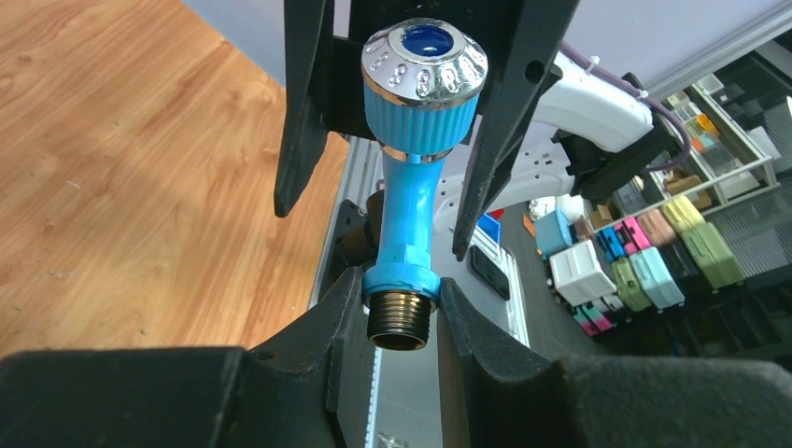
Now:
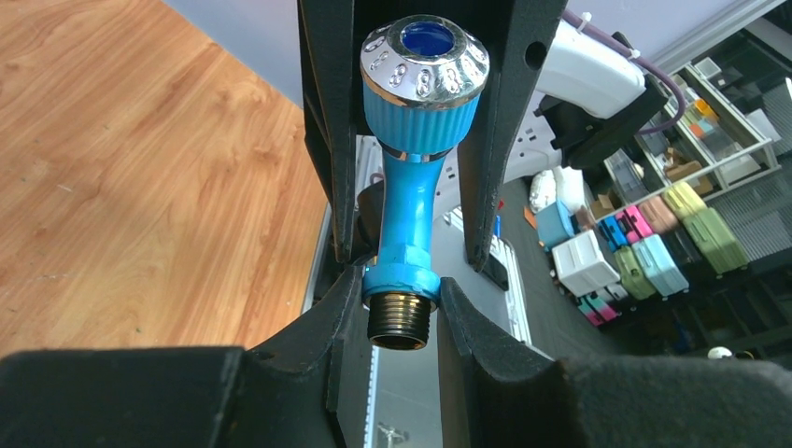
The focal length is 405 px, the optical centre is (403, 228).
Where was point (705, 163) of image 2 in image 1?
[705, 178]
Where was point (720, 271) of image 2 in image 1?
[716, 286]
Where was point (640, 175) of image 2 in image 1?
[640, 187]
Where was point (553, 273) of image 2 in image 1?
[550, 282]
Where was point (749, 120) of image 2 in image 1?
[750, 137]
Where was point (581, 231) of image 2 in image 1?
[579, 240]
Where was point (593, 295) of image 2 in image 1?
[589, 305]
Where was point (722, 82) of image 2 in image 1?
[724, 98]
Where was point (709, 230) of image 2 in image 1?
[706, 244]
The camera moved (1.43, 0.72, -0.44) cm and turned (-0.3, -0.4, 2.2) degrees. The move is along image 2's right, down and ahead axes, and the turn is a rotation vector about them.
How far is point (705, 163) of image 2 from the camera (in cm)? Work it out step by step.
Match in image 1: (705, 178)
Lens distortion: small
Without the rotation = (705, 178) rotated by (0.3, 0.4, -2.2) degrees = (707, 164)
Shift in x = 707 − 705 = 2 px, too small to triangulate
Depth ≈ 367.7 cm
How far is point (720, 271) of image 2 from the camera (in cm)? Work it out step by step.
Match in image 1: (716, 286)
Lens distortion: small
Without the rotation = (716, 286) rotated by (0.3, 0.4, -2.2) degrees = (722, 272)
Shift in x = 722 − 720 = 2 px, too small to triangulate
Depth ≈ 339.6 cm
